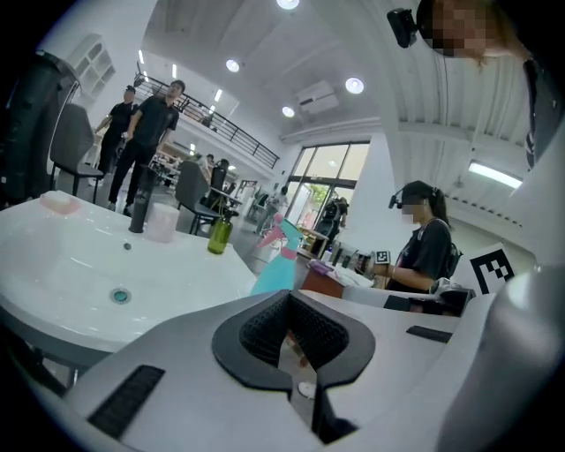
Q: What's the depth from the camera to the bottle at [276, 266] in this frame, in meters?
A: ~0.23 meters
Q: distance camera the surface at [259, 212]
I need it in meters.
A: ~4.67 meters
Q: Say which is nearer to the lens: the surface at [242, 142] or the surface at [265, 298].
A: the surface at [265, 298]
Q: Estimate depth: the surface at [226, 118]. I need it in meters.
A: ~4.05 meters
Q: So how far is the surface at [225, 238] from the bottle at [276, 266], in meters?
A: ~0.26 meters
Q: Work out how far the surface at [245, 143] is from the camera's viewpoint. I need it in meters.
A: ~4.87 meters
